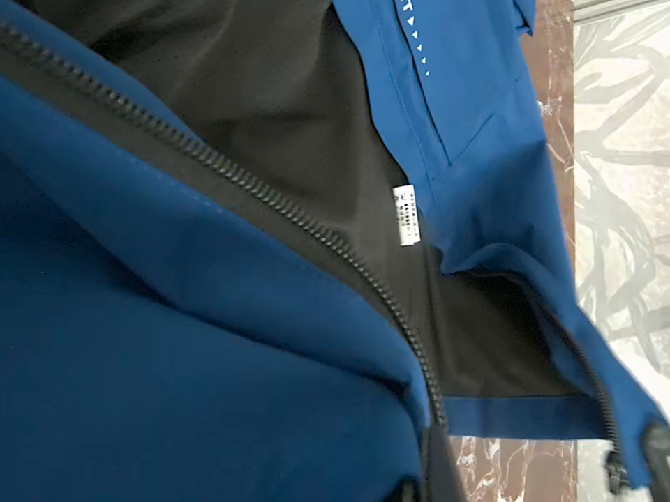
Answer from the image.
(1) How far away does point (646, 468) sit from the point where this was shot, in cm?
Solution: 23.6 centimeters
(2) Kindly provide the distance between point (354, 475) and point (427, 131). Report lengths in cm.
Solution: 24.8 centimeters
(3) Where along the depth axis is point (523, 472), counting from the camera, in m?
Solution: 0.471 meters
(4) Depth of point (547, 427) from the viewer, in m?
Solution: 0.280 meters
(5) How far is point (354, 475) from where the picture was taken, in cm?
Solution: 8.6 centimeters
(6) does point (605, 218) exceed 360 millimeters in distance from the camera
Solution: Yep
